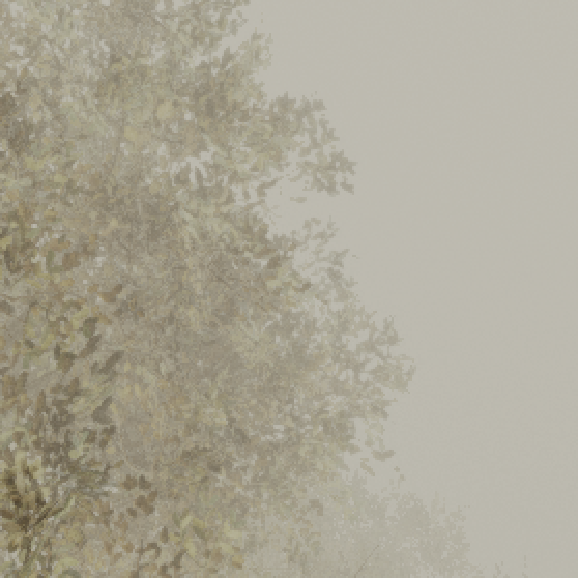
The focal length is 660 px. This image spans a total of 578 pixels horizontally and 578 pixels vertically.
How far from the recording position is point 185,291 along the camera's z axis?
652cm

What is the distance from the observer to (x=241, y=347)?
7.90m

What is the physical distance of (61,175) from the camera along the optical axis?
5.02 meters

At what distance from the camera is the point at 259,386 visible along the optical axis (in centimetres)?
785

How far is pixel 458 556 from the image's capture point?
17503 millimetres

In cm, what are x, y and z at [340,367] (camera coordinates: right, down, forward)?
(61, 101, 868)

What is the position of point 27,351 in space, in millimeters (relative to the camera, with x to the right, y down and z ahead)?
(-1833, 429, 4444)

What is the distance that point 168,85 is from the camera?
5.97 m

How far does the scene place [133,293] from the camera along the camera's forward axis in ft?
21.6

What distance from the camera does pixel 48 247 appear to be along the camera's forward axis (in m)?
4.63

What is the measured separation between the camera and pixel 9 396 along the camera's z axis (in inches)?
201

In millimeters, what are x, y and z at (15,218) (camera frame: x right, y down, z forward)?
(-1915, -491, 4417)
